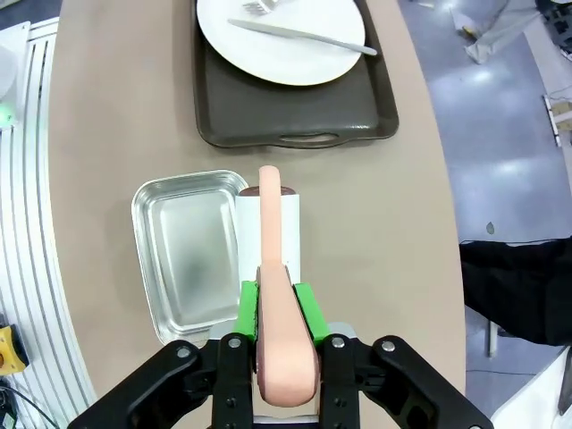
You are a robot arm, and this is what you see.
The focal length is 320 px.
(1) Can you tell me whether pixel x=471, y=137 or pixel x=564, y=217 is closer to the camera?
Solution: pixel x=471, y=137
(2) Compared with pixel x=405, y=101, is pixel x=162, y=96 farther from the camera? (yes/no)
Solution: No.
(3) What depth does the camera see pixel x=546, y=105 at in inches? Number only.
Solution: 79.0
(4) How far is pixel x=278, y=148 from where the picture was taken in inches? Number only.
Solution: 16.3
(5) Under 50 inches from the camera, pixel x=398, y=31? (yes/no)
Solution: Yes.
